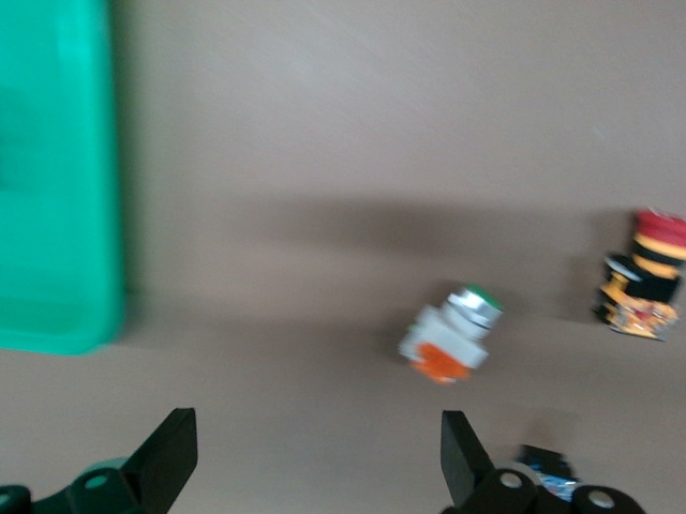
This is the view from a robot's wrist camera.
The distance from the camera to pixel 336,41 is 23.8 cm.
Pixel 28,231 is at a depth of 27.9 cm.
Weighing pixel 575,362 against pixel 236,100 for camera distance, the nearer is pixel 236,100.
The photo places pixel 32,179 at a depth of 26.9 cm.
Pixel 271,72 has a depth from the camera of 24.4 cm.
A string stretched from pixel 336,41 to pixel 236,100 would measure 6.8 cm.
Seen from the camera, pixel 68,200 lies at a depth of 27.1 cm.
